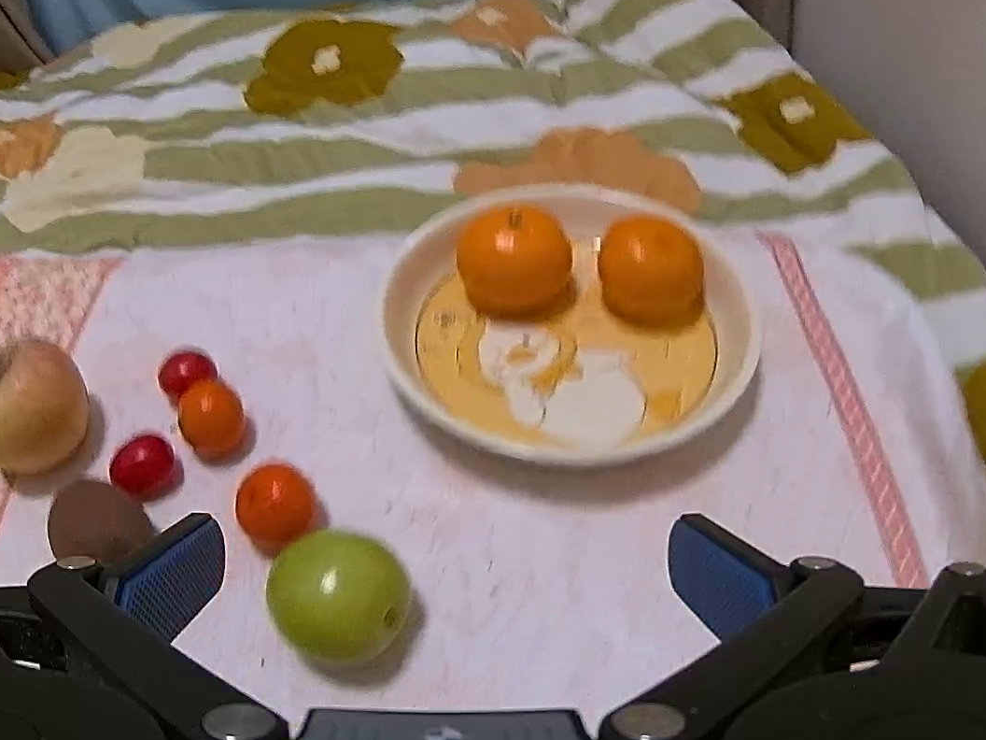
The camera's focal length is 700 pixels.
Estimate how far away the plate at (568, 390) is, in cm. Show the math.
Real span ≈ 19.1 cm
Edge pixels: (382, 327), (759, 327)
Span in the image = 759 − 382 = 377 px
Depth = focal length × real span / span in the image = 700 × 19.1 / 377 = 35.5 cm
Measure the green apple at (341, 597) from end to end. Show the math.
Real span ≈ 5.4 cm
Edge pixels: (267, 582), (409, 612)
Span in the image = √((409 − 267)² + (612 − 582)²) = 145 px
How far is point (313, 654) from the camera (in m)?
0.237
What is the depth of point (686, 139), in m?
0.791
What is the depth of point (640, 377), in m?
0.344
